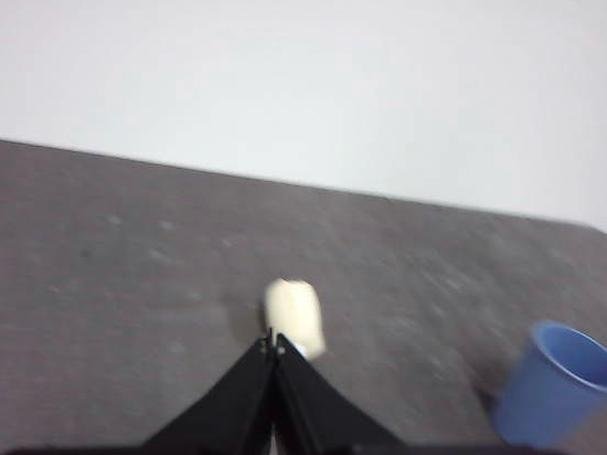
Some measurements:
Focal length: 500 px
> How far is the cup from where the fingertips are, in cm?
38.0
